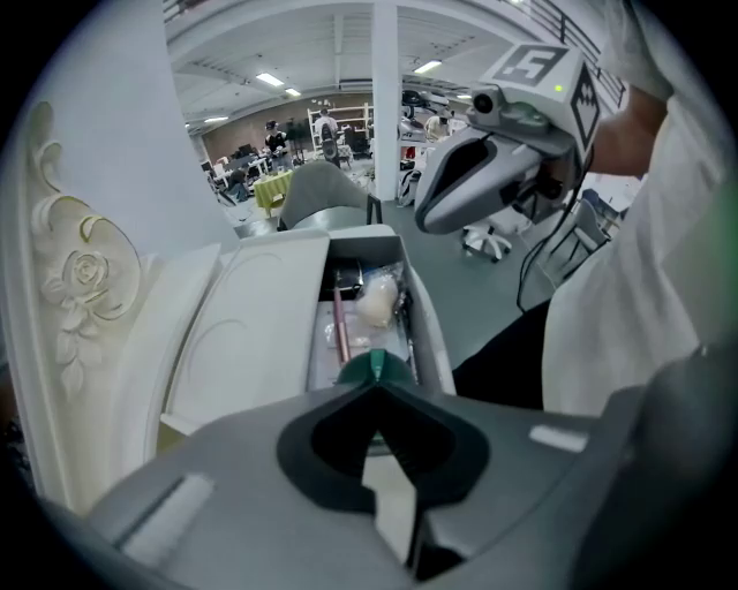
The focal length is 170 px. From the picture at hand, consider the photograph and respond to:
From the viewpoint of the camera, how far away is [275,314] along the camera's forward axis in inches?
6.00

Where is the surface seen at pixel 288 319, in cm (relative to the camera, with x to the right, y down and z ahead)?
(-7.7, 2.3, 14.8)

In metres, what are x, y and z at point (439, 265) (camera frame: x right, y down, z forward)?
(0.574, -0.250, 1.427)

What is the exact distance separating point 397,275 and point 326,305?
0.304 feet

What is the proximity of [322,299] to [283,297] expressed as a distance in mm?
60

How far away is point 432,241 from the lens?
5.369ft

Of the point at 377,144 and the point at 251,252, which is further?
the point at 377,144

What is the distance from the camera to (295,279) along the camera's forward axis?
0.179m

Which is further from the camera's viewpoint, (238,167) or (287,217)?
(238,167)

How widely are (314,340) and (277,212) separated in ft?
10.345

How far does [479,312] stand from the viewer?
1.130 metres

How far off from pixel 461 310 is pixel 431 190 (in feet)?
3.927

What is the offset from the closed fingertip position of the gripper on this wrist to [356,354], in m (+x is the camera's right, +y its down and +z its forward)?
(-0.025, 0.011, 0.072)

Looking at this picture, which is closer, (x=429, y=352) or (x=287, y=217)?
(x=429, y=352)

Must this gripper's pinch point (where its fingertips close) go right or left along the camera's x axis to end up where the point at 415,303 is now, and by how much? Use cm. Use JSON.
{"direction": "right", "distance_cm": 3.7}

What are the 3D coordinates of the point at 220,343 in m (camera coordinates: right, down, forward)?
(-0.145, 0.047, 0.131)

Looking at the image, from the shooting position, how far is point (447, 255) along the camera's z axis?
150.3 cm

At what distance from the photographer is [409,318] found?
0.204 metres

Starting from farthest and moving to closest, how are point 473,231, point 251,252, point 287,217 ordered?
point 473,231, point 287,217, point 251,252

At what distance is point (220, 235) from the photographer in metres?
0.381

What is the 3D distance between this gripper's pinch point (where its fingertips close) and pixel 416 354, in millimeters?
82

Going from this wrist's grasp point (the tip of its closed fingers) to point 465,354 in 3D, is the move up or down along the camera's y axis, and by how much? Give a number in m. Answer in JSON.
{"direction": "down", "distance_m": 0.316}

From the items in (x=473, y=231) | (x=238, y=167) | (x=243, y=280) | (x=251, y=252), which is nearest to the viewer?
(x=243, y=280)

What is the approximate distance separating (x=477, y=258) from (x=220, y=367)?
5.921ft

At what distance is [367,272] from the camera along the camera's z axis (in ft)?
0.832

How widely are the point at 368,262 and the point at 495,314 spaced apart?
125.6cm

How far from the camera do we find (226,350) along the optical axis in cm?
12.7
